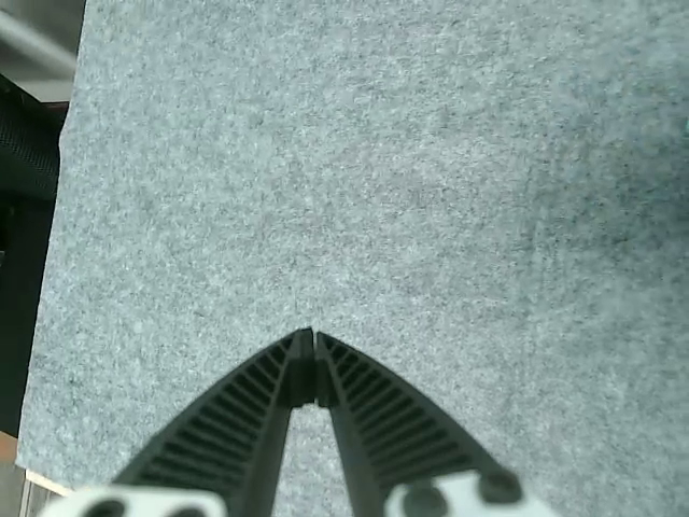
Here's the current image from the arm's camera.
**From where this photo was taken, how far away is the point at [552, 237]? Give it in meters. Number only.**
0.267

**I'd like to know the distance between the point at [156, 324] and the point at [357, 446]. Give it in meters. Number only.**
0.270

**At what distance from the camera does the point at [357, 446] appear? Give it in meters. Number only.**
0.092

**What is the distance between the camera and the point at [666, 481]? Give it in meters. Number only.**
0.248

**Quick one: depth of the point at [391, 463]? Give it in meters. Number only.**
0.085

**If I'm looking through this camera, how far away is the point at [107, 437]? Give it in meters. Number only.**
0.346

